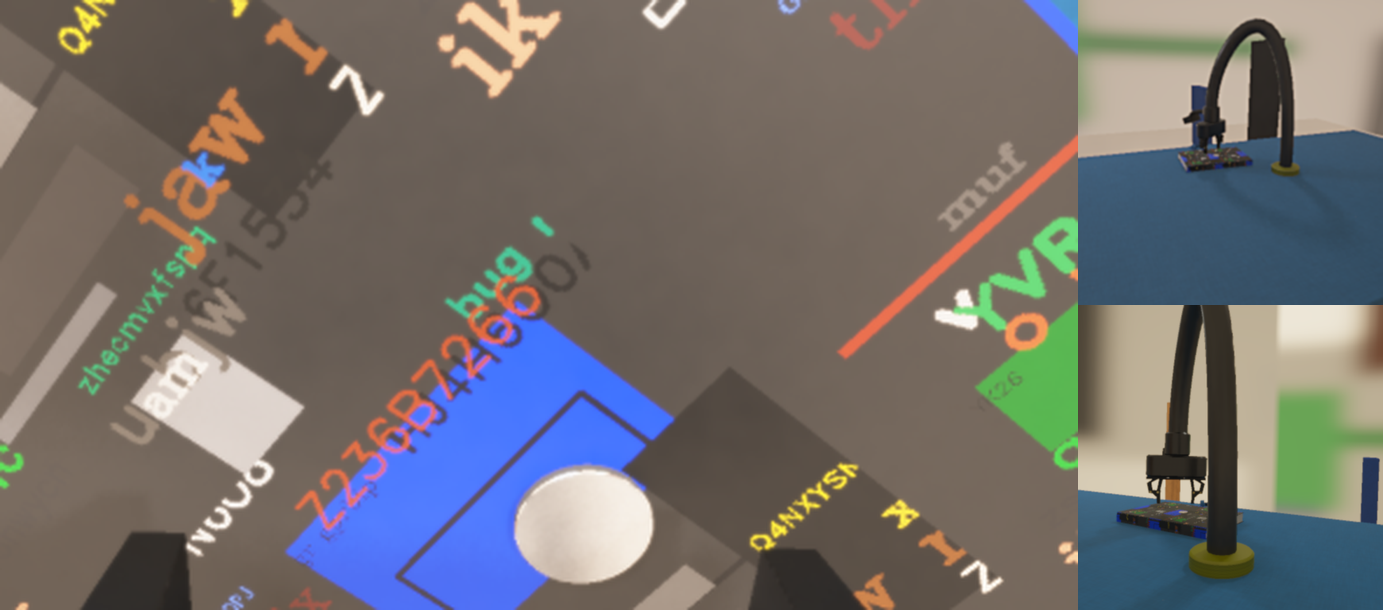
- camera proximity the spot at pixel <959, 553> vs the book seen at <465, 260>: book seen at <465, 260>
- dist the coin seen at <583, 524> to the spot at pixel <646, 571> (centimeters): 1.4
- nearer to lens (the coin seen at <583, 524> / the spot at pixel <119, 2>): spot at pixel <119, 2>
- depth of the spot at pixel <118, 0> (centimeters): 9.9
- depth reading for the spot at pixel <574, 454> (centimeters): 12.9
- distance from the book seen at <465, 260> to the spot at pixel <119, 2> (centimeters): 4.9
